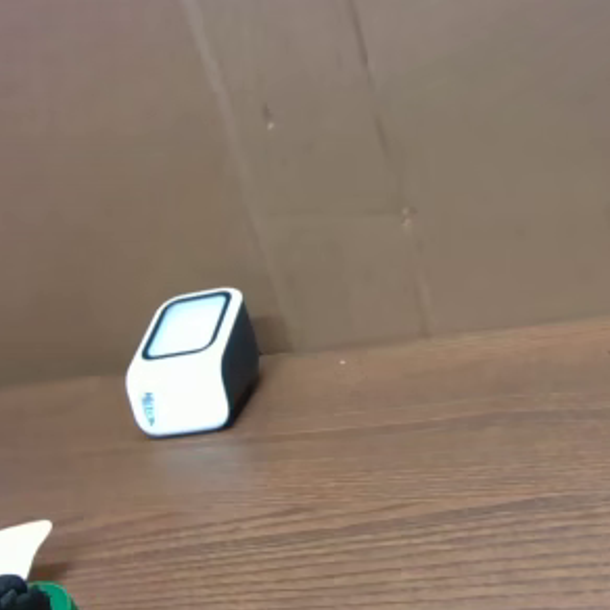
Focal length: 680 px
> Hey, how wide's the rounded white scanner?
About 118mm
